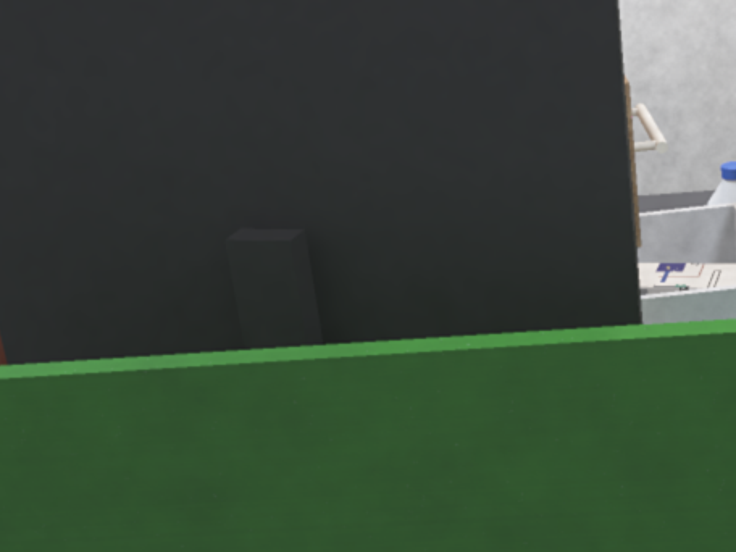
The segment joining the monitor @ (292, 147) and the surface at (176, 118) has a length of 0.098 metres.
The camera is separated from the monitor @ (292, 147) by 1.009 metres.
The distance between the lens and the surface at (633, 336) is 0.801 metres.
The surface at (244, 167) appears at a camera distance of 1.033 metres.
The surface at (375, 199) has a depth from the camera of 0.997 metres.
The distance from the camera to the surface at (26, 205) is 1.131 metres.
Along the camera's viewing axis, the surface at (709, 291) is 1.167 metres out.
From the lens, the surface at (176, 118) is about 1.041 metres away.
